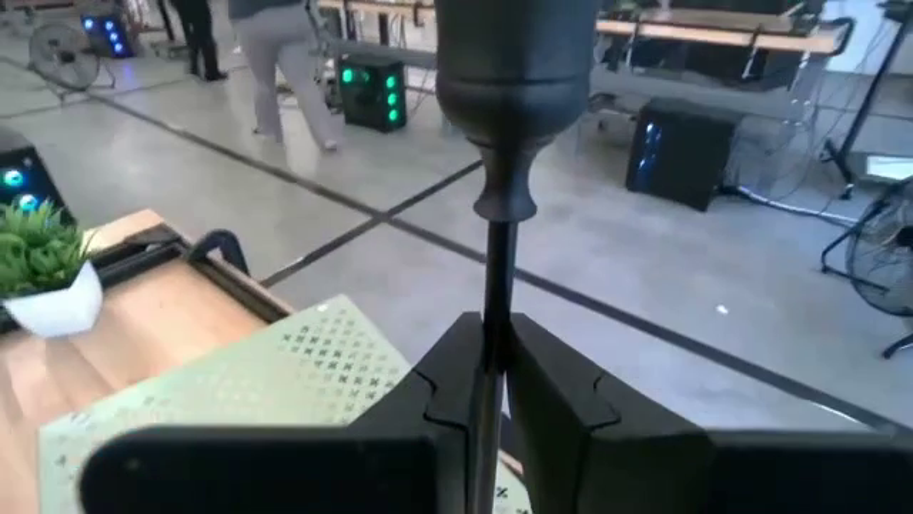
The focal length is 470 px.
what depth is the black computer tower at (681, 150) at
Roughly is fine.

2366mm

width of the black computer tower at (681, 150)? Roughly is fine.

461mm

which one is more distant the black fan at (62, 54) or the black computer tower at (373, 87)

the black fan

